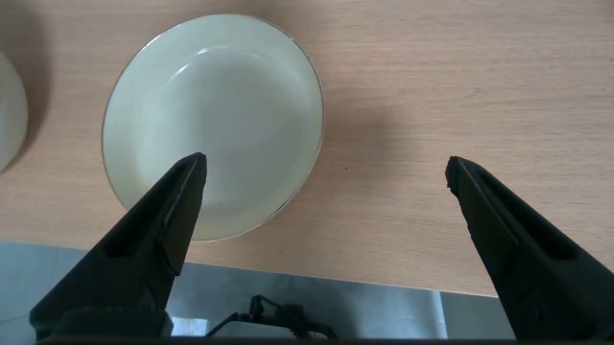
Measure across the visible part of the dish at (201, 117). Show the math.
Real size ≈ 14.0 cm
Edge pixels: (119, 78), (311, 169)
Apparent size = √((311 − 119)² + (169 − 78)²) = 212 px
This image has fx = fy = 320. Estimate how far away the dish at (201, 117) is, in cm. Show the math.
Depth = focal length × real size / apparent size = 320 × 14.0 / 212 = 21.1 cm
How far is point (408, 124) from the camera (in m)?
0.202
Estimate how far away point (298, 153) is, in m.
0.206
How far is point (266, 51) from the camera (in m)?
0.224
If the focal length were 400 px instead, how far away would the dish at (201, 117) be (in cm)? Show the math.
Depth = focal length × real size / apparent size = 400 × 14.0 / 212 = 26.4 cm
